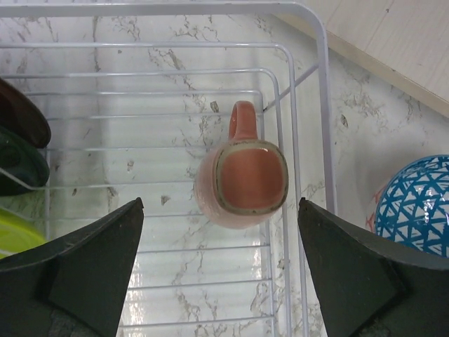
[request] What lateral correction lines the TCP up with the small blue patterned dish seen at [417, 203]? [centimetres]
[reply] right by 18.6 centimeters
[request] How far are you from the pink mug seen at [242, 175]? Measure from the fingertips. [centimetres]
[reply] 2.2 centimeters
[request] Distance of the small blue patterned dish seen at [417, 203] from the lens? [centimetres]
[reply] 25.5 centimeters
